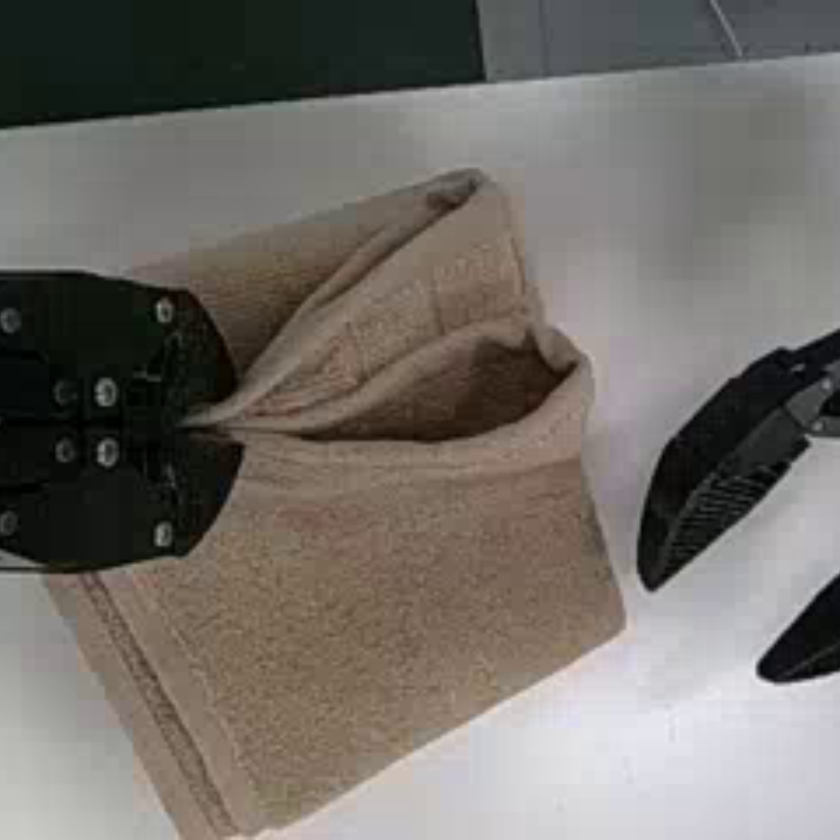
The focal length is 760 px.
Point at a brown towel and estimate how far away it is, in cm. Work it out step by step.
Location: (393, 586)
Endpoints: (206, 254), (449, 731)
Size in pixels = sqrt((449 - 206)^2 + (731 - 254)^2) = 535 px
Real size: about 19.2 cm
Depth = focal length * real size / size in pixels = 760 * 19.2 / 535 = 27.3 cm
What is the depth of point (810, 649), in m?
0.326
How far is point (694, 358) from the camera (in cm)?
35.6
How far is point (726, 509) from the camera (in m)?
0.284
